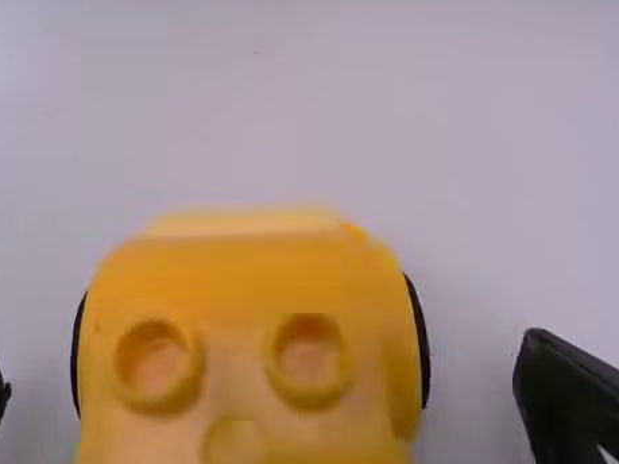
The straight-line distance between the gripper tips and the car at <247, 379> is 2.0 centimetres.
